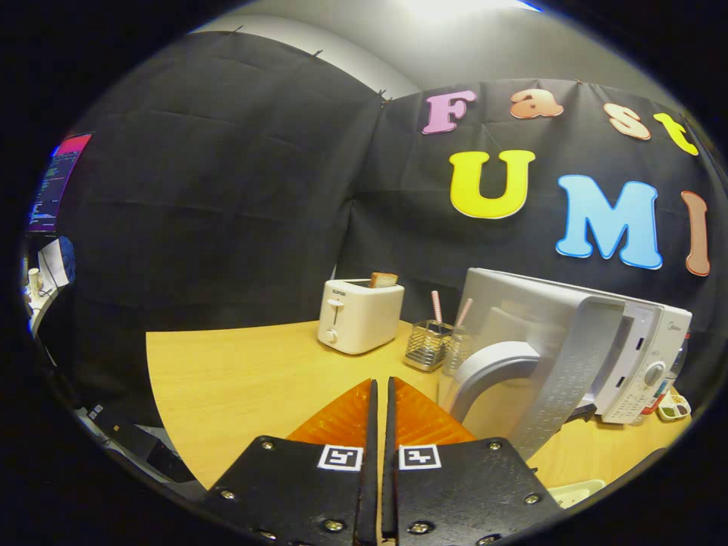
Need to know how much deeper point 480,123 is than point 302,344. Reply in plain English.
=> The extra depth of point 480,123 over point 302,344 is 18.0 cm.
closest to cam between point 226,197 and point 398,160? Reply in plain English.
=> Out of point 226,197 and point 398,160, closest to the camera is point 226,197.
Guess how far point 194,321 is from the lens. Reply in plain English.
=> From the lens, point 194,321 is about 66.1 cm away.
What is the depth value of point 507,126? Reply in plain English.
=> Point 507,126 is at a depth of 64.1 cm.
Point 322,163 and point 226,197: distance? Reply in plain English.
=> A string stretched from point 322,163 to point 226,197 would measure 42.1 cm.
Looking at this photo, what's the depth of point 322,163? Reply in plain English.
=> The distance between the lens and point 322,163 is 90.7 cm.
